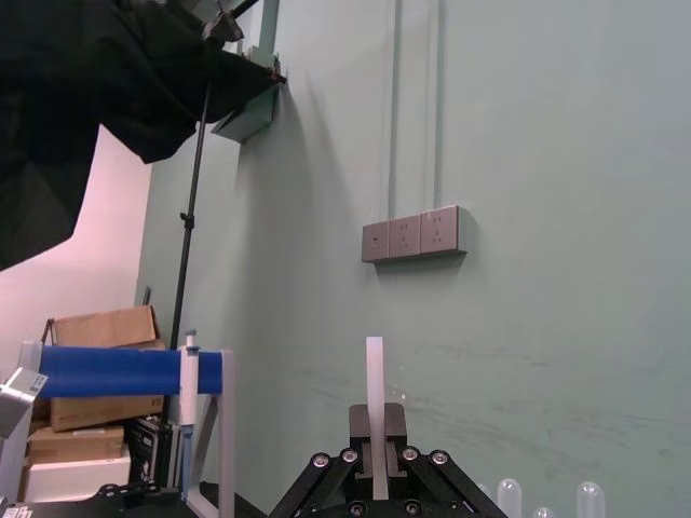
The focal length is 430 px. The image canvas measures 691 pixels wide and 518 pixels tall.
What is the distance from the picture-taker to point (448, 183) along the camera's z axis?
884 millimetres

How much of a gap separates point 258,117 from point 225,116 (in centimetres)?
13.4

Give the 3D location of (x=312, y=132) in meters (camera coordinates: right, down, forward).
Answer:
(-0.114, -0.411, 1.303)

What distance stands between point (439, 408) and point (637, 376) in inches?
13.63

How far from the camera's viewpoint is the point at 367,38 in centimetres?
116.7

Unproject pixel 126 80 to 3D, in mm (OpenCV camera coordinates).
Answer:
(-618, -515, 1169)

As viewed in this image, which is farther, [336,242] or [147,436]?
[147,436]

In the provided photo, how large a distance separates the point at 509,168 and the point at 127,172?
98.02 inches

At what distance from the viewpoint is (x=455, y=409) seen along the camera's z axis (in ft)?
2.599

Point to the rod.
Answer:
[374,372]

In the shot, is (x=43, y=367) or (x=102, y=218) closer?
(x=43, y=367)

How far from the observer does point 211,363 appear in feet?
2.326

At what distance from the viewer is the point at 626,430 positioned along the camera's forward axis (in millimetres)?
583

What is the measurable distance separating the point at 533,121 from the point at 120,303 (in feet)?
8.143

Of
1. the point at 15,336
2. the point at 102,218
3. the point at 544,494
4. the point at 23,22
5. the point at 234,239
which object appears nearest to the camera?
the point at 544,494

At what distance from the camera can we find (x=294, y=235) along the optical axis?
4.245ft

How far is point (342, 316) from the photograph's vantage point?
106.8 cm

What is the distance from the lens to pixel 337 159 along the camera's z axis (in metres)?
1.185
